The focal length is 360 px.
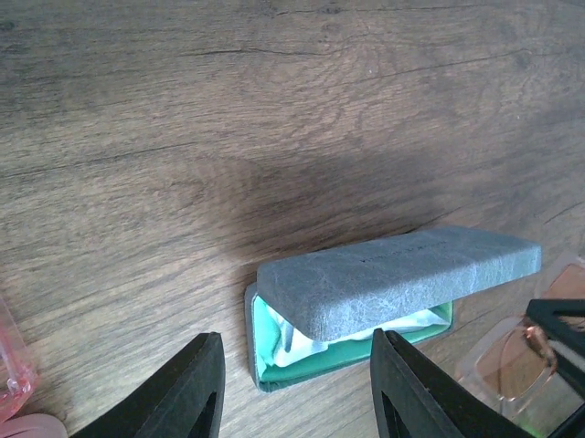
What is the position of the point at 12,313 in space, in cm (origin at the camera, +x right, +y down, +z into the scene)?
(-13.2, 4.3, 16.5)

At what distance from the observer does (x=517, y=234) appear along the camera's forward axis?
32.9 cm

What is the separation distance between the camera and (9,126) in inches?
6.16

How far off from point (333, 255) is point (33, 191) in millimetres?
149

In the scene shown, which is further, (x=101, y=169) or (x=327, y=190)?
(x=327, y=190)

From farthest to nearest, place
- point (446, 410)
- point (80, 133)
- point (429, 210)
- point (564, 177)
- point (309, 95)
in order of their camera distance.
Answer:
point (564, 177), point (429, 210), point (309, 95), point (80, 133), point (446, 410)

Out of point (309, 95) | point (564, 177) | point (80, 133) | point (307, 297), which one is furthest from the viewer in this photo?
point (564, 177)

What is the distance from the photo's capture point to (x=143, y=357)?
19.4 centimetres

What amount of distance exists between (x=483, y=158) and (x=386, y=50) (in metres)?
0.126

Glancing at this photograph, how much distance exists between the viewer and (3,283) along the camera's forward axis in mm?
162

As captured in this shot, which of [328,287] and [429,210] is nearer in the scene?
[328,287]

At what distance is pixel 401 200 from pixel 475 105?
105mm

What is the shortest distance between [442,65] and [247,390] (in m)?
0.266

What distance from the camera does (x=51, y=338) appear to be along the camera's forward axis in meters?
0.173

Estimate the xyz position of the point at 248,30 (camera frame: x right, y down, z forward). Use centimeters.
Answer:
(-2.7, -10.7, 19.8)

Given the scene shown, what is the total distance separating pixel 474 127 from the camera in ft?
0.940

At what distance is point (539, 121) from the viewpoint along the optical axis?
1.059 ft

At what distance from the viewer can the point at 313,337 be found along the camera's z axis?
142mm

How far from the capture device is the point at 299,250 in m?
0.229

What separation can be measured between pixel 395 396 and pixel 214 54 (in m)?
0.184

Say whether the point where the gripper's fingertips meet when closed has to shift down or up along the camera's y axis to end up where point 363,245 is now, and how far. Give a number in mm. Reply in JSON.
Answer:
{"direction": "up", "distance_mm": 21}

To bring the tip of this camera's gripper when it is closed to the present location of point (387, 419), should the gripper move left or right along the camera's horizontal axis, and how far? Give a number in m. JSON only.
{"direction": "right", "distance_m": 0.021}

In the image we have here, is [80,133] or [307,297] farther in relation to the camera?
[80,133]

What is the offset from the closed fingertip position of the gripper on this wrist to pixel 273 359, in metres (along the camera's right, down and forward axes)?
(-0.015, 0.052, 0.129)

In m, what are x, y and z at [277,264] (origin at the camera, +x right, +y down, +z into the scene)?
(-0.010, 0.022, 0.188)

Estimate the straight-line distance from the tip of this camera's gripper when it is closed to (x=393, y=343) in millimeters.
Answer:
26

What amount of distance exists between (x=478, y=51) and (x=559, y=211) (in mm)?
189
